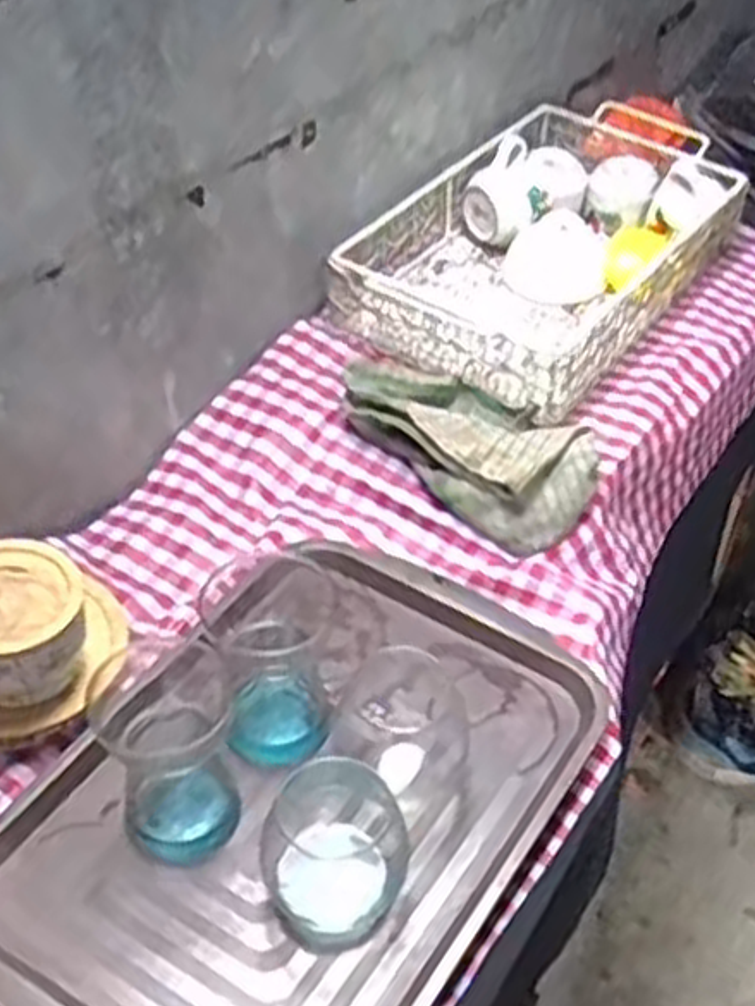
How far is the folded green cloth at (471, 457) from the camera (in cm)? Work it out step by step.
Endpoints: (344, 401), (595, 493)
Real size ≈ 23.1 cm
Apparent size = √((595 - 344)² + (493 - 401)²) = 267 px
Focal length ≈ 1160 px
Distance from the camera = focal length × real size / apparent size = 1160 × 23.1 / 267 = 100.4 cm
